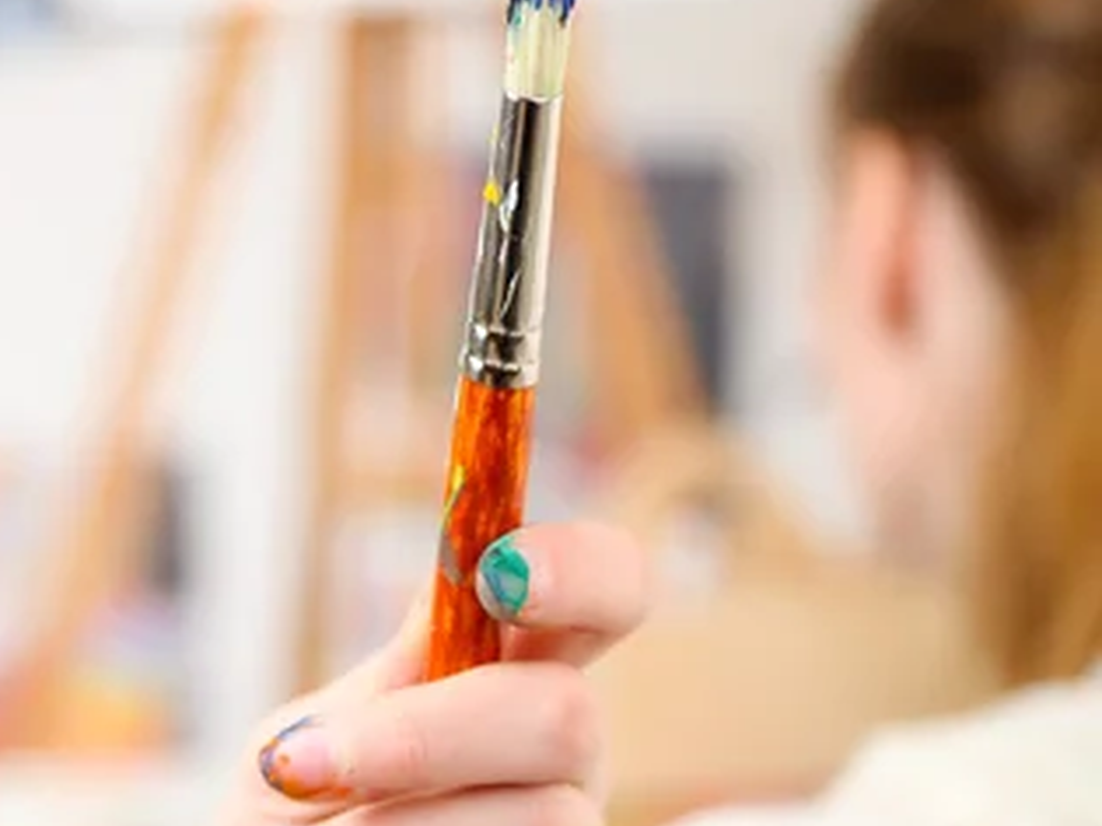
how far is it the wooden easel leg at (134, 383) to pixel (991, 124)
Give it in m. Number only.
0.82
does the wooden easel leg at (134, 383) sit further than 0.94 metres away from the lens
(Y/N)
Y
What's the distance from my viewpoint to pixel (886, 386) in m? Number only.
1.57
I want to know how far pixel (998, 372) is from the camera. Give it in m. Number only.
1.48
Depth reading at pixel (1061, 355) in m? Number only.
1.43
